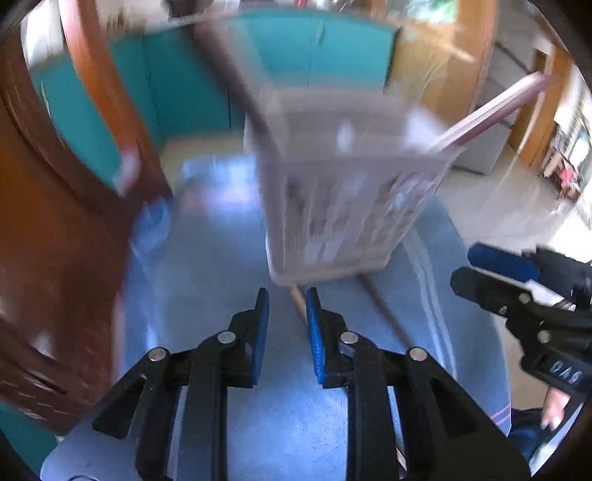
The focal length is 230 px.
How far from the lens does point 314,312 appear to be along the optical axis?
0.094 meters

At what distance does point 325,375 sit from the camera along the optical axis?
0.205 ft

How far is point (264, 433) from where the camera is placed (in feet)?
0.460

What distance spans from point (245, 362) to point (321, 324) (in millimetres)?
34

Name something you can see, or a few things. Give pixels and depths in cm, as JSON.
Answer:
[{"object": "white slatted utensil holder", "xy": [348, 207], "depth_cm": 13.2}, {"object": "blue cloth", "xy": [207, 281], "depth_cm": 21.9}, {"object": "teal panel", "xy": [178, 89], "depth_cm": 88.7}]

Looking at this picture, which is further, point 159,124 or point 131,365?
point 159,124

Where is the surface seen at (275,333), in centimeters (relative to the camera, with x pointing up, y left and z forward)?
(-8.7, 1.0, 19.8)

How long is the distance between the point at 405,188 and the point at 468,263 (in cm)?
20.0

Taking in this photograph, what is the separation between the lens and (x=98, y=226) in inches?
5.60

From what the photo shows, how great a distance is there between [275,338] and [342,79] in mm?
1207

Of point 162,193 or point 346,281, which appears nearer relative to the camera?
point 346,281

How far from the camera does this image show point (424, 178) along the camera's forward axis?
0.382 feet

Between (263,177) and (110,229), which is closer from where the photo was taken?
(263,177)

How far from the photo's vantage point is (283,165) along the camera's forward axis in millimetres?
98

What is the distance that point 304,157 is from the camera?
0.096 metres

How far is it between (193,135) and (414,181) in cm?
131.6

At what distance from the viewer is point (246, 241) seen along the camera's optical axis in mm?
248

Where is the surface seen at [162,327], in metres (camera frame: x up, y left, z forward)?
(-0.083, 0.116, 0.180)
